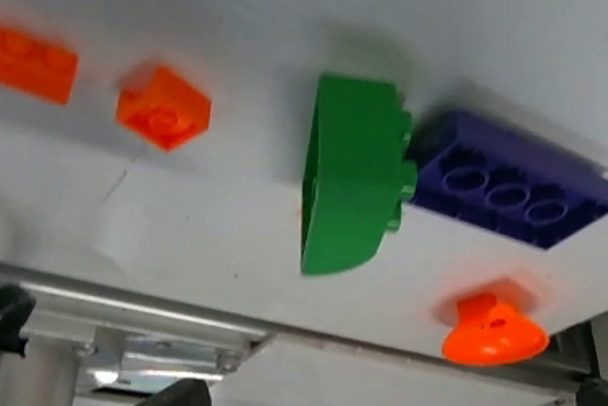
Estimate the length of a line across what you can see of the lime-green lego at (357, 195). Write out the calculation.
Physical span ≈ 5.0 cm
Edge pixels: (348, 268), (373, 80)
Apparent span = √((373 - 348)² + (268 - 80)²) = 190 px
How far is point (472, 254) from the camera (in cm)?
24.1
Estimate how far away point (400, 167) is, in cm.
14.9
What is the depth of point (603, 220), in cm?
22.3
